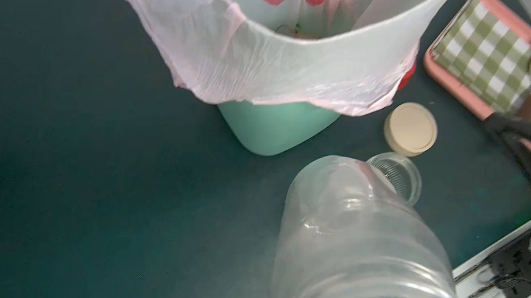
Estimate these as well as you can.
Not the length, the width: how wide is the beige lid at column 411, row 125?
About 8.5 centimeters across.
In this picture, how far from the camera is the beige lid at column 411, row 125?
Roughly 43.3 centimeters from the viewpoint.
